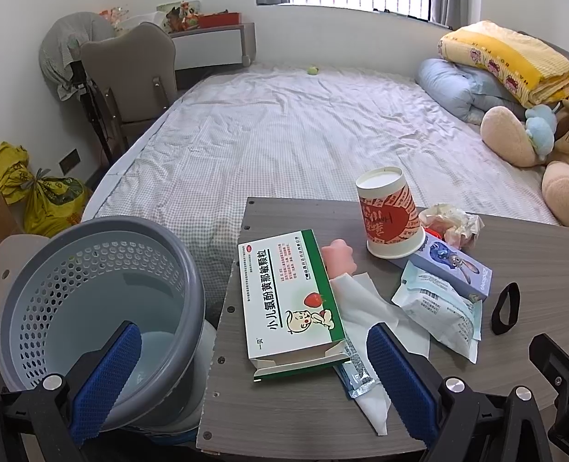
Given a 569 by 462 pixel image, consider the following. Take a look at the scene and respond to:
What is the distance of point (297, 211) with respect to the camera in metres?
0.372

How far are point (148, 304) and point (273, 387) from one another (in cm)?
29.3

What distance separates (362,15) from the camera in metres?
1.286

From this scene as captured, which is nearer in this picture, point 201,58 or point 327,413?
point 327,413

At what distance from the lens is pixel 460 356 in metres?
0.226

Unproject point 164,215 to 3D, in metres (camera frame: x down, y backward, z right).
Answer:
(-0.030, -0.496, -0.224)

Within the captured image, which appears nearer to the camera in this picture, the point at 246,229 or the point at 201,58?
the point at 246,229

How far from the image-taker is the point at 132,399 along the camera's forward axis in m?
0.169

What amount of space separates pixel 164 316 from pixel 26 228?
1.098m

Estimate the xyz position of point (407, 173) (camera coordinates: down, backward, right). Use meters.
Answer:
(-0.140, -0.628, 0.298)

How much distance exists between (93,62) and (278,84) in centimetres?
85.3

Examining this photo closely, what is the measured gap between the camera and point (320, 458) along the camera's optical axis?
16.7 cm

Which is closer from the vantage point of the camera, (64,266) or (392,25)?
(64,266)

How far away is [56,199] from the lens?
947 mm

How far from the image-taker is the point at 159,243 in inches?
12.34

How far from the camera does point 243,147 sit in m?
0.685

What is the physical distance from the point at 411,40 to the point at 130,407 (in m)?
2.002

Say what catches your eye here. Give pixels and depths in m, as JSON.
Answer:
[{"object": "green-and-white medicine box", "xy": [291, 301], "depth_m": 0.235}, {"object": "chair", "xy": [130, 71], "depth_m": 0.953}, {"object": "empty grey perforated basket", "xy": [79, 301], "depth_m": 0.335}, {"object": "upside-down paper cup", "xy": [389, 218], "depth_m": 0.272}]
